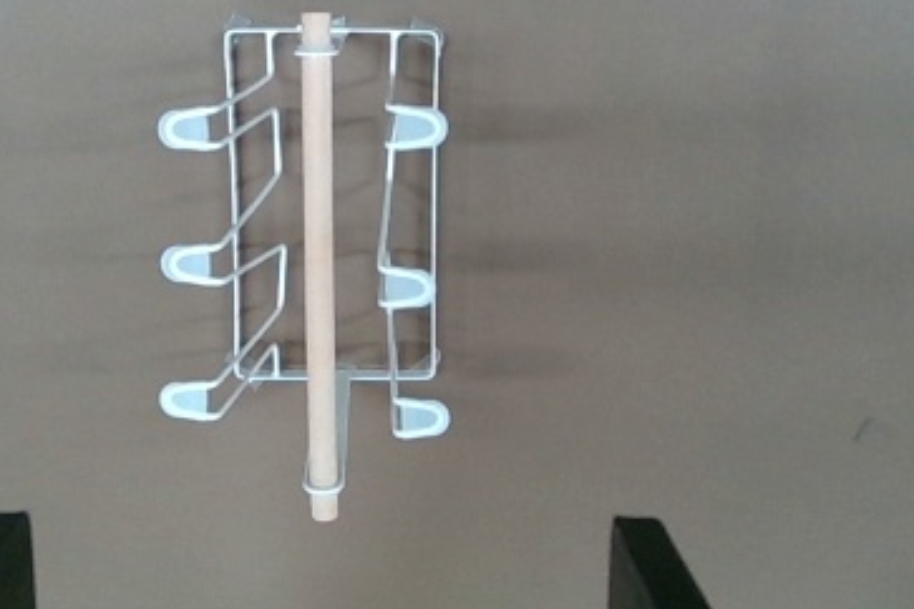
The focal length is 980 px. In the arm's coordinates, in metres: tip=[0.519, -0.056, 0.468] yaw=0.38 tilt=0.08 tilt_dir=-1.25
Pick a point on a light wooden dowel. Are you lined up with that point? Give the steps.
Light wooden dowel: pixel (315, 21)
Going straight down, the gripper lands at: (370, 178)
Gap right in the picture ≈ -0.019 m
Gap up in the picture ≈ 0.097 m
Picture right, in the arm's axes = (cos(yaw), sin(yaw)) = (cos(0.38), sin(0.38)) = (0.929, 0.371)
Picture up, in the arm's axes = (-sin(yaw), cos(yaw)) = (-0.371, 0.929)
Move = gap right × picture right + gap up × picture up = -0.019 × (0.929, 0.371) + 0.097 × (-0.371, 0.929) = (-0.054, 0.083) m
Goal = tip + move = (0.519, -0.056) + (-0.054, 0.083) = (0.465, 0.027) m
Distance to move = √((-0.054)² + 0.083²) = 0.099 m
Lined up (within 0.02 m)? 0.099 ≥ 0.02, so no
